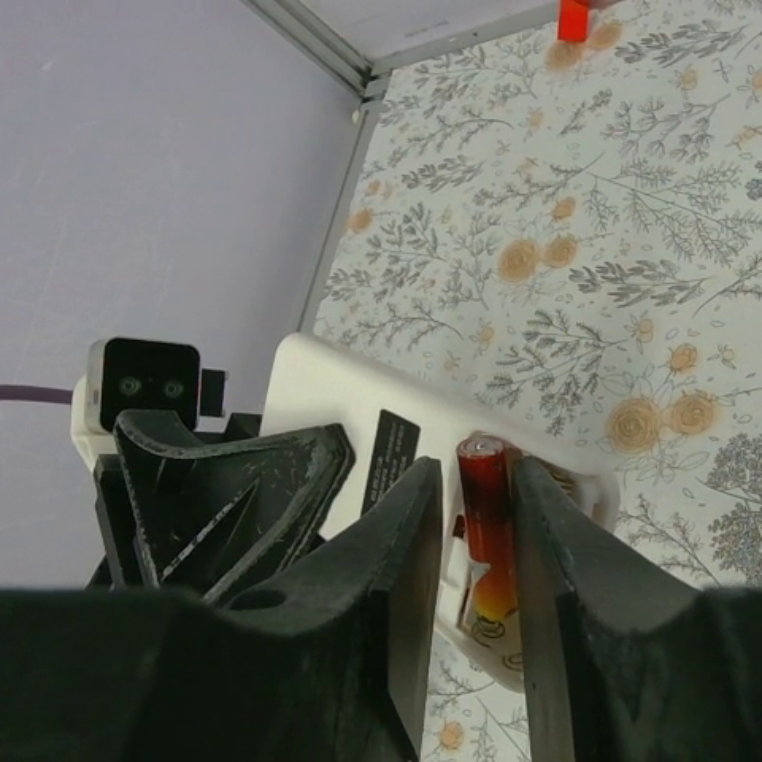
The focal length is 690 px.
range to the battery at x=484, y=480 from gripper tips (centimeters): 1
